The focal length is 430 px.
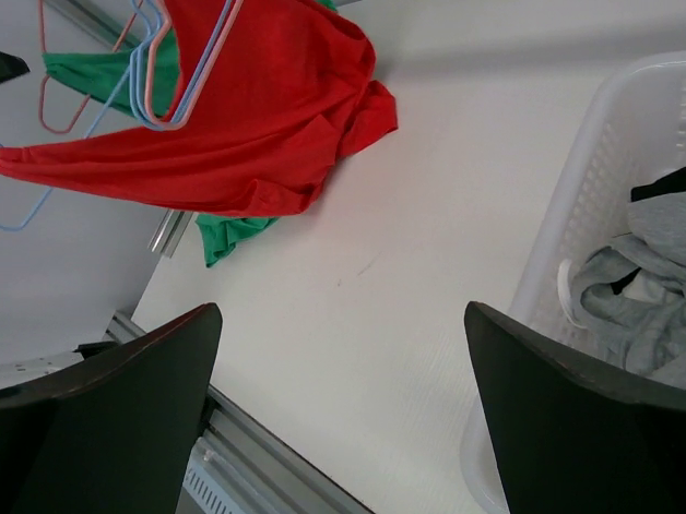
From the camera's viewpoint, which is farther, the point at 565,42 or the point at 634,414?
the point at 565,42

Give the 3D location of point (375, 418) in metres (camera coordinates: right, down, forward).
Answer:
(0.034, 0.172, 0.452)

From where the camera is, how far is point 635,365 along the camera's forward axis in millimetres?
260

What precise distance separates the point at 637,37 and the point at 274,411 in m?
0.584

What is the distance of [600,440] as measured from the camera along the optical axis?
0.070 meters

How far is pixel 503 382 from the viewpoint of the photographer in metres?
0.114

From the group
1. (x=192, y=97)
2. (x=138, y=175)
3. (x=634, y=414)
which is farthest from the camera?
(x=138, y=175)

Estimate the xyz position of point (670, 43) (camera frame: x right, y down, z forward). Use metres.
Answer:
(0.321, -0.210, 0.415)

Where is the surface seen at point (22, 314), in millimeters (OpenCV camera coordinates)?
(-572, 103, 755)

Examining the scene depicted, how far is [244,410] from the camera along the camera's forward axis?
567mm

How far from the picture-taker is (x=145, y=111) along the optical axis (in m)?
0.317

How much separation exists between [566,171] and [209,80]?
407 mm

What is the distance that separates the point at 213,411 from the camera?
59.9 centimetres

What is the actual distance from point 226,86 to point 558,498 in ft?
1.779

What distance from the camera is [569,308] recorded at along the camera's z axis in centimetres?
32.2

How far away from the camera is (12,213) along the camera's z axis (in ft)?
2.321

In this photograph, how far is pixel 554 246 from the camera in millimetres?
311

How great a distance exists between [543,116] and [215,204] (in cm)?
40.3

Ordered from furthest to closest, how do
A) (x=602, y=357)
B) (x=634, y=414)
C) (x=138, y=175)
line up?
(x=138, y=175) > (x=602, y=357) > (x=634, y=414)

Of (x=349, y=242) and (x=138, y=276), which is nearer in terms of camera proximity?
(x=349, y=242)

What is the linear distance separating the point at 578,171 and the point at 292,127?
377mm

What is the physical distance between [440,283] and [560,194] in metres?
0.176
